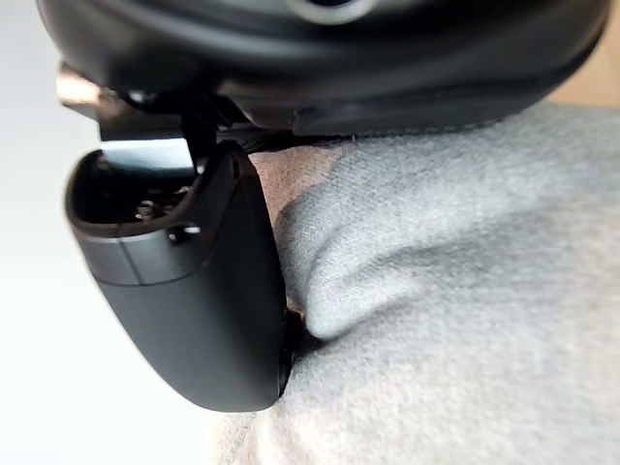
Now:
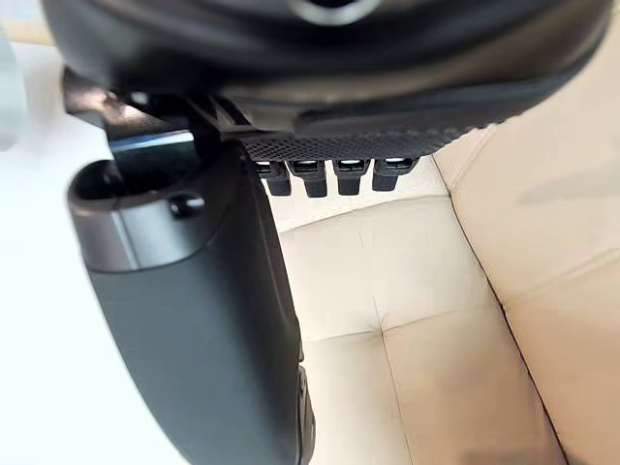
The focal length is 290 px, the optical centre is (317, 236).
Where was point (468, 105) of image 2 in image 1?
on the gripper
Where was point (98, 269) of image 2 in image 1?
on the gripper
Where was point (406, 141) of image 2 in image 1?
on the gripper
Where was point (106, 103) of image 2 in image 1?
on the gripper
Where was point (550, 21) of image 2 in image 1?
on the gripper
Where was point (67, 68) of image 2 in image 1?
on the gripper
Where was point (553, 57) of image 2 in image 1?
on the gripper
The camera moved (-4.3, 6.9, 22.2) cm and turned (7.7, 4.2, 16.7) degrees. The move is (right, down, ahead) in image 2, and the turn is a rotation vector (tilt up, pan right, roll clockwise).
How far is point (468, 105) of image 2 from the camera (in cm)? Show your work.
Match in image 1: it moves with the camera, so can't triangulate
Estimated depth: about 5.1 cm
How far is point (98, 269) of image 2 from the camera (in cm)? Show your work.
Match in image 1: it moves with the camera, so can't triangulate
Estimated depth: about 5.1 cm
